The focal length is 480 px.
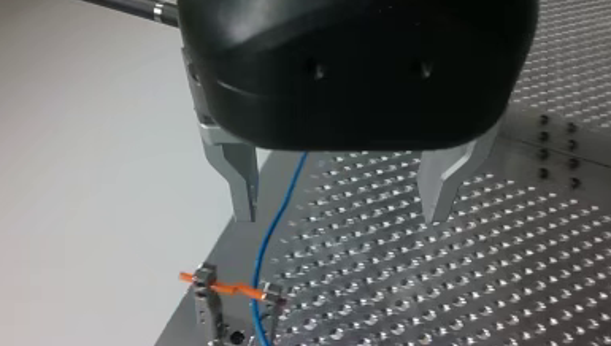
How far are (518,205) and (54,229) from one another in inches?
15.82

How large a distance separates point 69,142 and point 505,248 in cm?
40.9

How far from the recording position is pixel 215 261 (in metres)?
0.369

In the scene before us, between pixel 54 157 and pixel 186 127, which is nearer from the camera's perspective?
pixel 54 157

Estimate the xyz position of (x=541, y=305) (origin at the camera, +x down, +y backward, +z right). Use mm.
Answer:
(103, -372, 183)

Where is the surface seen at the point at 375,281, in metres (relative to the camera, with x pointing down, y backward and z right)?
(0.084, -0.369, 0.054)

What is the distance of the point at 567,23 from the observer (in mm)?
703

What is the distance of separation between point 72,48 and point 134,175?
23.4 cm

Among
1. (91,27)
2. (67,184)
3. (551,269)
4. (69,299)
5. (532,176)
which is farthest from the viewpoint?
(91,27)

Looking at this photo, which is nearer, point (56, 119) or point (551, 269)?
point (551, 269)

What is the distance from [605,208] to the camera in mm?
450

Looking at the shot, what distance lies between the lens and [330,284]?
363 mm

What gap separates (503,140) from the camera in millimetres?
505

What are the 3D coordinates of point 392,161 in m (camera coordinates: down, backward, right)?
(-0.011, -0.465, 0.084)

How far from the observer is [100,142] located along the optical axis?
0.467m

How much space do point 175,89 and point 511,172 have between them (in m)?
0.367

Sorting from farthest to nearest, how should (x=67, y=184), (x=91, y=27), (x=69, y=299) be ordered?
(x=91, y=27) > (x=67, y=184) > (x=69, y=299)

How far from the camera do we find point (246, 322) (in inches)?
8.10

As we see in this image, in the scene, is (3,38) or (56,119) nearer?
(56,119)

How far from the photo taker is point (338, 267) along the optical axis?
0.375 metres

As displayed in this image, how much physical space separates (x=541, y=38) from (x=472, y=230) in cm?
38.4

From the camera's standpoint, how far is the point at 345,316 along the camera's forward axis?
346mm

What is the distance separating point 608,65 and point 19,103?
70.1cm
